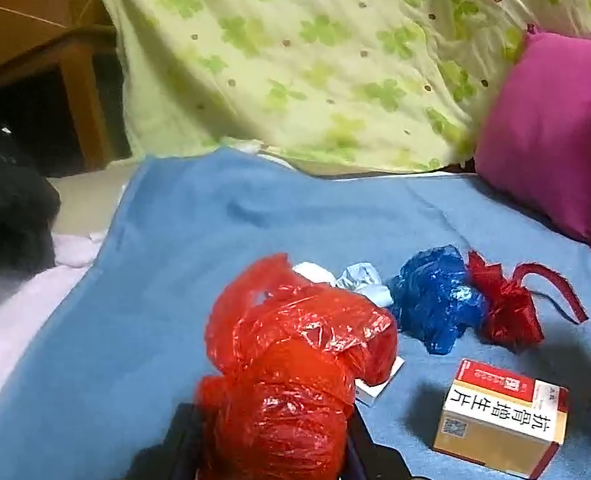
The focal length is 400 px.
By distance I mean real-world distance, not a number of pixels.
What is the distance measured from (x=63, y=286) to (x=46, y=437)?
12.10 inches

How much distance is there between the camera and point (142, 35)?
0.900 meters

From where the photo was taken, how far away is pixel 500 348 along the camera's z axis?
0.300m

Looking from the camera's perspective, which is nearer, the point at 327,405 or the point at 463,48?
the point at 327,405

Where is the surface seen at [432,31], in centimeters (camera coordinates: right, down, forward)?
(36.3, -56.0, 89.0)

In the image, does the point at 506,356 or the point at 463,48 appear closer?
the point at 506,356

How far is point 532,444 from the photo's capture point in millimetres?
178

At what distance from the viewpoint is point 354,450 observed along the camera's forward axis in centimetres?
8.6

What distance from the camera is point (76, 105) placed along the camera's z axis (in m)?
0.840

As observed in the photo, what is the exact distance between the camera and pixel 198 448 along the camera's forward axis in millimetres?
89

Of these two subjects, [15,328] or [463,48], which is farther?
[463,48]

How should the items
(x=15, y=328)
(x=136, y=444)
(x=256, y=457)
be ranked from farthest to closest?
(x=15, y=328) > (x=136, y=444) > (x=256, y=457)

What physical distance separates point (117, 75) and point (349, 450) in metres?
1.141

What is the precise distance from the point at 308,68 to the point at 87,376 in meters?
0.871

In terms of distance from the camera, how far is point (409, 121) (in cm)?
90.7

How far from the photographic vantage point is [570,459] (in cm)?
19.1

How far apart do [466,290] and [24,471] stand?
1.267ft

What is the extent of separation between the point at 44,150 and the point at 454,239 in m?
0.978

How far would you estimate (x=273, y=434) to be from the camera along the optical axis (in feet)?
0.274

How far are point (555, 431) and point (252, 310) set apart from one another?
197mm

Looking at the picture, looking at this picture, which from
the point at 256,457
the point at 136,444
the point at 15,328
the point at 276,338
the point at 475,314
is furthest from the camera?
the point at 15,328

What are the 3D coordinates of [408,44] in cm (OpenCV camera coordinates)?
(30.0, -52.7, 92.2)

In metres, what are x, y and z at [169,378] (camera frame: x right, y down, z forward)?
(-0.108, 0.117, 0.310)
